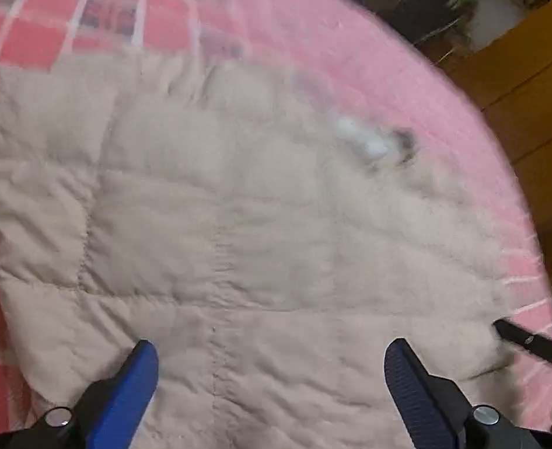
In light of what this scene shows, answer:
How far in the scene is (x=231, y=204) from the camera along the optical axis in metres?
0.161

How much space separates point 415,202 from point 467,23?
2.935m

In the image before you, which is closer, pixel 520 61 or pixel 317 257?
pixel 317 257

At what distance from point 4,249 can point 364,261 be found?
0.183m

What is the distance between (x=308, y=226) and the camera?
0.191 m

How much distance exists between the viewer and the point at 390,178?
0.273 m

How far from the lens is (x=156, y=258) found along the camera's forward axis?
0.414ft

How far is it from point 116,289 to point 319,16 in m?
0.417

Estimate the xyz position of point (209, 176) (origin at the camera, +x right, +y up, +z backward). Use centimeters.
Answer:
(-2.9, 2.2, -15.8)

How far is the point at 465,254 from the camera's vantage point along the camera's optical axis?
300mm

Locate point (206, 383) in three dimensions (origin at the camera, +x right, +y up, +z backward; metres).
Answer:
(-0.025, -0.058, -0.121)

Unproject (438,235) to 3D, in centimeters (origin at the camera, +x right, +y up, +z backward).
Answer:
(13.7, -0.7, -28.2)

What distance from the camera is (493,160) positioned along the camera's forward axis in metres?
0.610

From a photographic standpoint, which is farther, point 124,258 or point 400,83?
point 400,83

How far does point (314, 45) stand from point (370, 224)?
21.5cm

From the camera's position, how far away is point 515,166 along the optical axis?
58.84 inches

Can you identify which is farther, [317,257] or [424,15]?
[424,15]

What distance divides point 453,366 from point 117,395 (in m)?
0.230

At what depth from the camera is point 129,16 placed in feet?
0.668

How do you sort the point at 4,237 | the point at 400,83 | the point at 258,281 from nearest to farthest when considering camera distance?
the point at 4,237, the point at 258,281, the point at 400,83

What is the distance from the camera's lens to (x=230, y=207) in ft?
0.525

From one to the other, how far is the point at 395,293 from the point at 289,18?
0.295 metres

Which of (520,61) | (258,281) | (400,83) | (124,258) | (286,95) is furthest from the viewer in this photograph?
(520,61)
